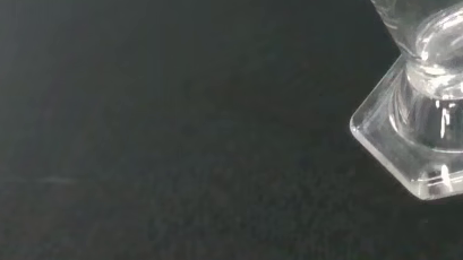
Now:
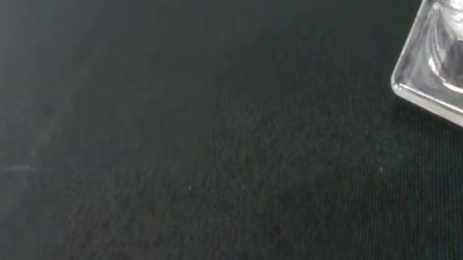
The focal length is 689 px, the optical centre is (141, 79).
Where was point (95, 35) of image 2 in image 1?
[117, 47]
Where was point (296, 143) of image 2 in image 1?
[341, 184]
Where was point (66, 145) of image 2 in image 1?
[102, 162]
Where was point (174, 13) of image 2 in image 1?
[200, 33]
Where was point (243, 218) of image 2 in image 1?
[297, 255]
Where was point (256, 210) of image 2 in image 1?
[308, 249]
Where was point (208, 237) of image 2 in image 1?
out of view
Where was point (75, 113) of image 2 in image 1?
[107, 129]
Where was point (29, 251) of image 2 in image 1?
out of view
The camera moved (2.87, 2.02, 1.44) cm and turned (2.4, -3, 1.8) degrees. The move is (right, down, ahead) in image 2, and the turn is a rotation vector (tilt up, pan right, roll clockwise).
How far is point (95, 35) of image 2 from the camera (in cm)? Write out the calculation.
Match in image 1: (117, 47)
Lens distortion: small
Corrected for the turn = (117, 47) rotated by (-2.4, 3, -1.8) degrees = (153, 76)
Shift in x = 153 − 95 = 58 px
Pixels from centre = 153 − 141 = 12 px
Depth = (focal length × move right − pixels from centre × move ahead) / shift = (689 × 2.87 − 12 × 1.44) / 58 = (1977.43 − 17.28) / 58 = 1960.15 / 58 = 33.8 cm
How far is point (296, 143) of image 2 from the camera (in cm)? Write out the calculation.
Match in image 1: (341, 184)
Lens distortion: small
Corrected for the turn = (341, 184) rotated by (-2.4, 3, -1.8) degrees = (386, 209)
Shift in x = 386 − 296 = 90 px
Pixels from centre = 386 − 141 = 245 px
Depth = (focal length × move right − pixels from centre × move ahead) / shift = (689 × 2.87 − 245 × 1.44) / 90 = (1977.43 − 352.8) / 90 = 1624.63 / 90 = 18.1 cm
